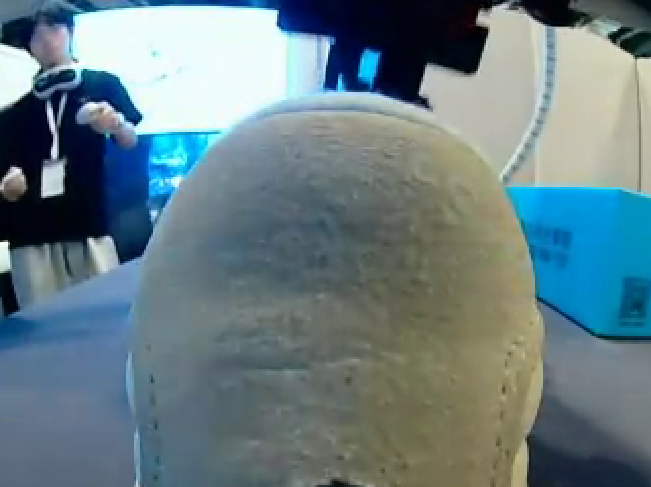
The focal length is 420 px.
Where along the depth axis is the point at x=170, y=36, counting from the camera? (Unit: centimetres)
Approximately 166.8 cm.

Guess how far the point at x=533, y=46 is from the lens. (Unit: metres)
About 1.607 m from the camera.

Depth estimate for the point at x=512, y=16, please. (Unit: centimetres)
The camera is 163.4 cm from the point at x=512, y=16.

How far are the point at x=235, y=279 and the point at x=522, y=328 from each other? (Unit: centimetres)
Just about 4.6 cm.

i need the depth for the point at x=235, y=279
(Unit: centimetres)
It's 5.9 cm away.

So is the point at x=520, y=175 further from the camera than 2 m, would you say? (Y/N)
N

